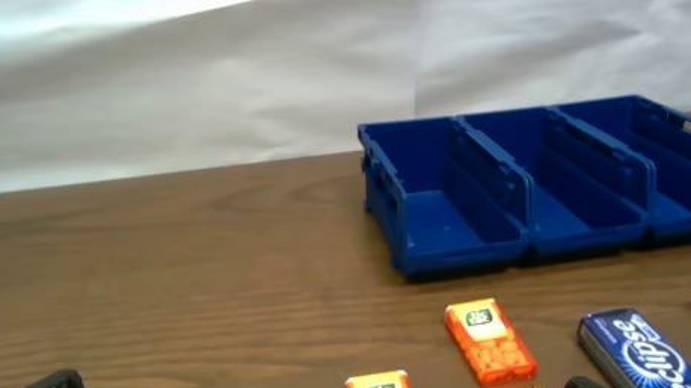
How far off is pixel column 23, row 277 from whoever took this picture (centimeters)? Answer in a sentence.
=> I'd say 42 centimeters.
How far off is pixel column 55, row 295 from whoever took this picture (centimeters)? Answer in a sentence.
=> I'd say 40 centimeters.
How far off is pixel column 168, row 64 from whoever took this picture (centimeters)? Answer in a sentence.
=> I'd say 55 centimeters.
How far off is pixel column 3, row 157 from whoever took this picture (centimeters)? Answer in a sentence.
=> I'd say 56 centimeters.
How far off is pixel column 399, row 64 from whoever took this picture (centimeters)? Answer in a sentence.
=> I'd say 60 centimeters.
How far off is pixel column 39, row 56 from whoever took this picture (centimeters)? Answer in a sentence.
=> I'd say 52 centimeters.
